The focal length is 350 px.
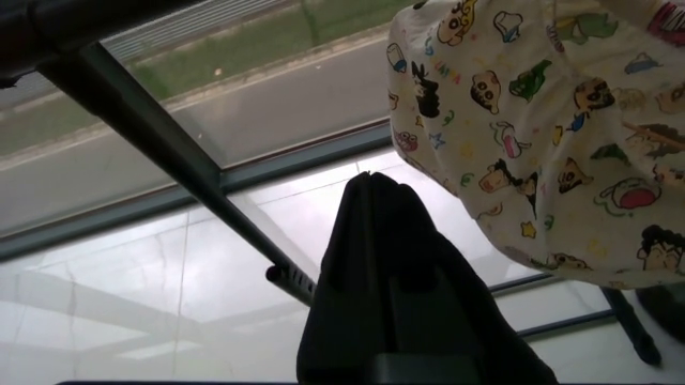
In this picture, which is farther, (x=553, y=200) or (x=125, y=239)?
(x=125, y=239)

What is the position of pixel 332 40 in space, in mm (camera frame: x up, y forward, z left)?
(516, 1161, 23)

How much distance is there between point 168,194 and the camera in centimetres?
150.2

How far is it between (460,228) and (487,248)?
0.106m

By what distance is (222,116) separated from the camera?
140.5 centimetres

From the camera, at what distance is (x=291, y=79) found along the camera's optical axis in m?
1.286

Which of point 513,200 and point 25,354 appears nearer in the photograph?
point 513,200

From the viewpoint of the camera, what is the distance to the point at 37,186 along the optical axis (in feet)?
4.883

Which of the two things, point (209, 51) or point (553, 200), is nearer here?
point (553, 200)

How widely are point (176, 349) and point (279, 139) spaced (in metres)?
0.879

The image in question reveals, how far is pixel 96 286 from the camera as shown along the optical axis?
4.573 feet

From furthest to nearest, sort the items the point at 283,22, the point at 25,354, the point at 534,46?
1. the point at 25,354
2. the point at 283,22
3. the point at 534,46

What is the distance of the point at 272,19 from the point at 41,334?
148.2 centimetres

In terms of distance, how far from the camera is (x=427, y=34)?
0.308 metres

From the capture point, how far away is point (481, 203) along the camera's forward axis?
0.449 m

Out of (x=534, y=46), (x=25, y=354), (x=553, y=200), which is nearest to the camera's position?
(x=534, y=46)

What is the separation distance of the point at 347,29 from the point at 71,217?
148.9cm

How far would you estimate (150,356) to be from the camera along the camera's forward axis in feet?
3.966

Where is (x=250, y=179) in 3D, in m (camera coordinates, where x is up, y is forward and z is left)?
(0.065, 1.465, 0.369)

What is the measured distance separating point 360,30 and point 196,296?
3.577ft

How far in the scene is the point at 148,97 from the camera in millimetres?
1164

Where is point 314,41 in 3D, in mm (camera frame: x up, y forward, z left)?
(510, 1156, 83)

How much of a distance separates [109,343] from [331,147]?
1106 mm
